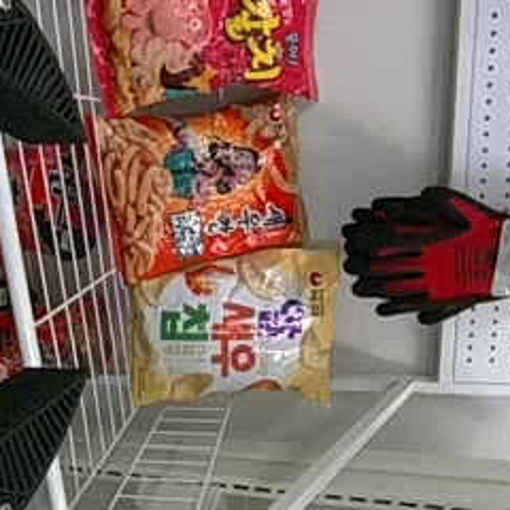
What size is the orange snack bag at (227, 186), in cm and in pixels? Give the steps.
Real size ≈ 19.8 cm
Endpoints: (109, 203), (296, 177)
Apparent size = sqrt((296 - 109)^2 + (203 - 177)^2) = 189 px
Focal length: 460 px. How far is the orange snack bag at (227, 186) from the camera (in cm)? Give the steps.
Distance from the camera = focal length * real size / apparent size = 460 * 19.8 / 189 = 48.2 cm
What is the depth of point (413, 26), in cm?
48.4
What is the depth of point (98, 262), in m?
0.569
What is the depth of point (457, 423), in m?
0.594
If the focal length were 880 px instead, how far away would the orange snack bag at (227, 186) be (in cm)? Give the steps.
Distance from the camera = focal length * real size / apparent size = 880 * 19.8 / 189 = 92.2 cm
